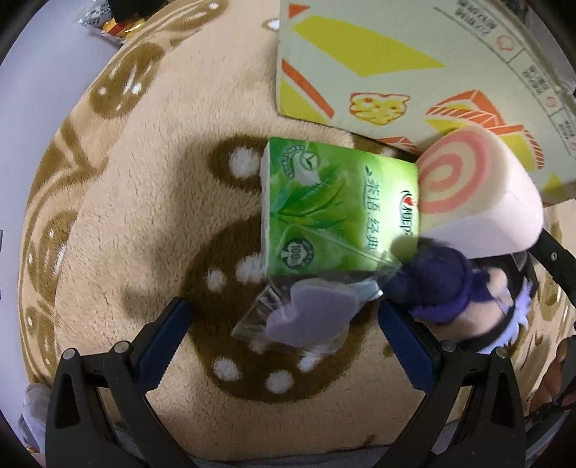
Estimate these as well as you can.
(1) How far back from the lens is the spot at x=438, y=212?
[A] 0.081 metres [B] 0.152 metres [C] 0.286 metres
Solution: A
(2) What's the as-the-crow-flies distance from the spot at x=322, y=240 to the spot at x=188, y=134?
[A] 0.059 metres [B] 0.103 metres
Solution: B
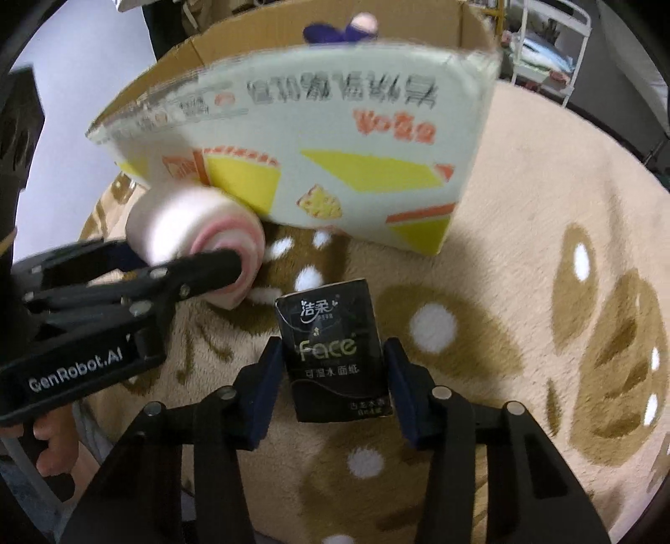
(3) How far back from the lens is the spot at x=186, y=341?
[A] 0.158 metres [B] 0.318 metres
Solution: A
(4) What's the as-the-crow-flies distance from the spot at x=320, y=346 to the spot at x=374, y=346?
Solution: 0.023 metres.
